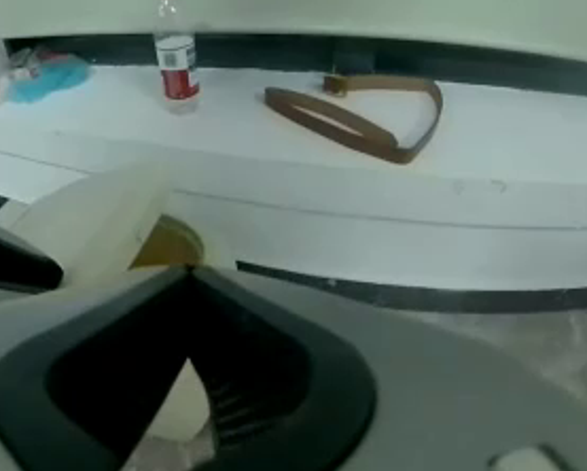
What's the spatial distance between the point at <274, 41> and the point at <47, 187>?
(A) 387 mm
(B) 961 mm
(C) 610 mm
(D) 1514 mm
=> (C) 610 mm
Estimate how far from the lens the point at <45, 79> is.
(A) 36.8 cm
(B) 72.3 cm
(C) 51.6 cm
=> (C) 51.6 cm
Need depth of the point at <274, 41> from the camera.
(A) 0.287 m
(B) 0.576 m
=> (B) 0.576 m
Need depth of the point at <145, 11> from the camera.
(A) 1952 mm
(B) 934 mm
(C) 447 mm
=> (C) 447 mm
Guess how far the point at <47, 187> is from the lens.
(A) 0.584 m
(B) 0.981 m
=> (A) 0.584 m
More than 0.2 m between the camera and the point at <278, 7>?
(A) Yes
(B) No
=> (A) Yes
